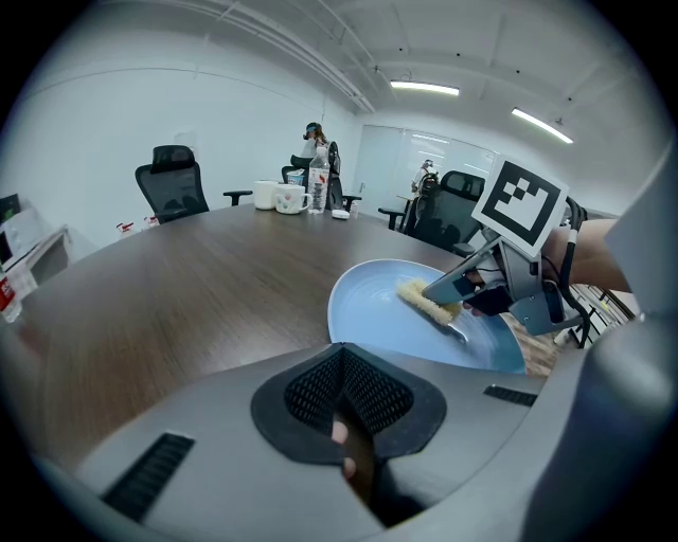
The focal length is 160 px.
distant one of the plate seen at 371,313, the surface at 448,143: the surface at 448,143
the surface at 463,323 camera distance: 7.6 inches
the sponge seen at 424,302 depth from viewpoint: 7.8 inches
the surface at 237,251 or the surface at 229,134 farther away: the surface at 229,134
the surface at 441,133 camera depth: 123.2 inches
